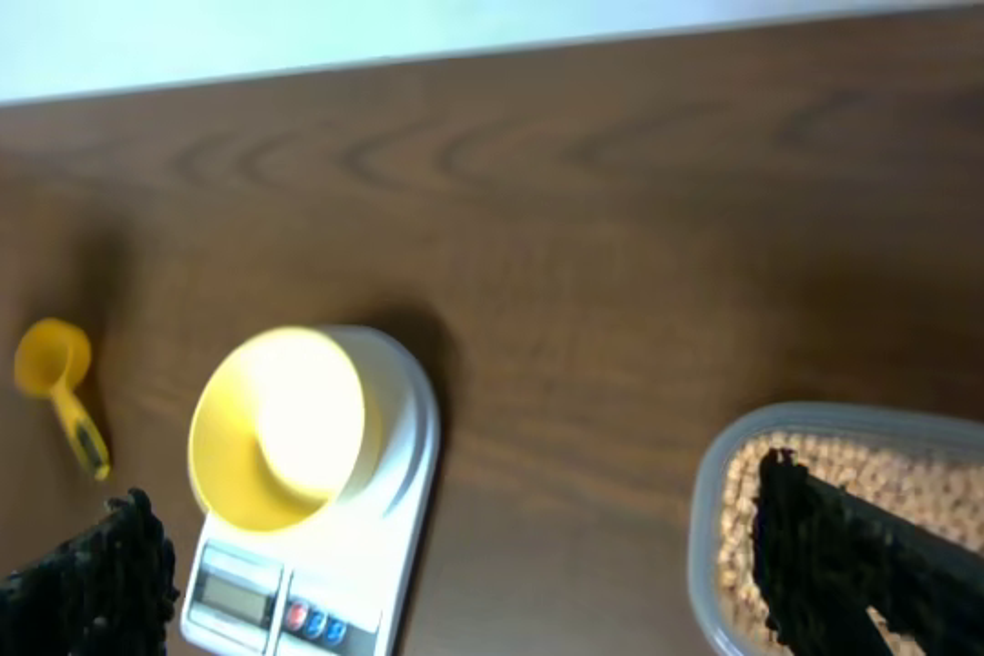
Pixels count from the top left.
Q: how far are the fingertips from the scale at (299, 589)?
Options: 31.2 centimeters | 6.8 centimeters | 14.6 centimeters
31.2 centimeters
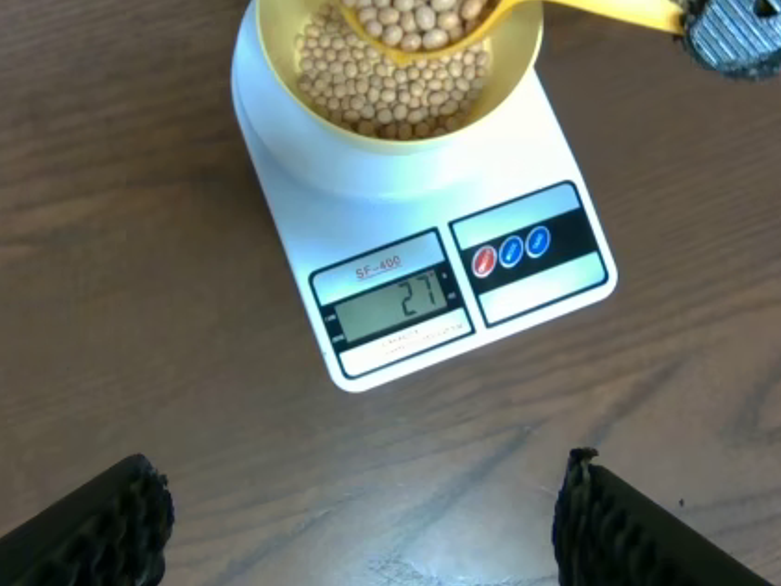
Q: how far are the fingertips from the white plastic scale at (444, 240)?
Options: 21.2 centimeters | 10.8 centimeters
21.2 centimeters
